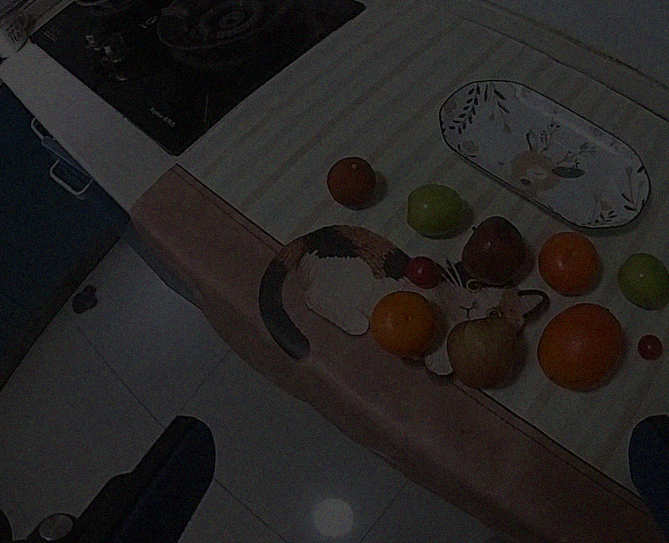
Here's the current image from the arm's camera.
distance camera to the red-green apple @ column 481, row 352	42.6 centimeters
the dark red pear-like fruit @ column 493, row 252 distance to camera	46.8 centimeters
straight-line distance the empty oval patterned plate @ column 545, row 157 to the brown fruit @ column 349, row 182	24.4 centimeters
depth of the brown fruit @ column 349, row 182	54.0 centimeters
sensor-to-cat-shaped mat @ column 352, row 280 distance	54.0 centimeters
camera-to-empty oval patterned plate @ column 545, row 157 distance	56.7 centimeters
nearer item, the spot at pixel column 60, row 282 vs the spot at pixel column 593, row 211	The spot at pixel column 593, row 211
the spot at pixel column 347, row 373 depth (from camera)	49.4 centimeters
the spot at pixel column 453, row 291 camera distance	51.6 centimeters
